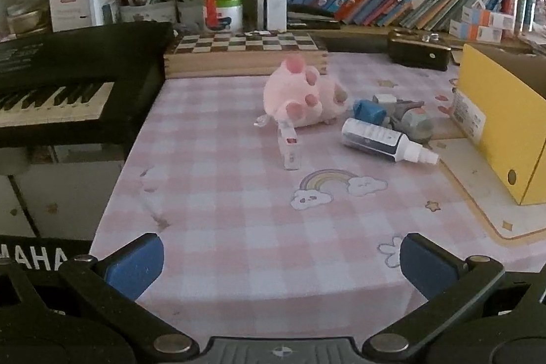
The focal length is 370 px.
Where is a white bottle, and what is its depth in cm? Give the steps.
Location: (369, 138)
Edge pixels: (342, 128), (438, 160)
Size in pixels = √((438 - 342)² + (160 - 128)²) = 101 px
Real size ≈ 11.7 cm
Depth = focal length · real size / size in pixels = 370 · 11.7 / 101 = 42.9 cm
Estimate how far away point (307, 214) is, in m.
0.34
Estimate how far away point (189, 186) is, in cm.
36.8
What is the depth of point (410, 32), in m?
0.72
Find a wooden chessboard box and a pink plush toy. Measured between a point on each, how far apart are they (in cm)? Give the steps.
Wooden chessboard box: at (251, 53), depth ≈ 61.3 cm
Pink plush toy: at (298, 95), depth ≈ 43.6 cm
Difference across the image ≈ 12.2 cm
Depth difference = 61.3 - 43.6 = 17.7 cm
Total distance = √(difference across the image² + depth difference²) = √(12.2² + 17.7²) = 21.5 cm
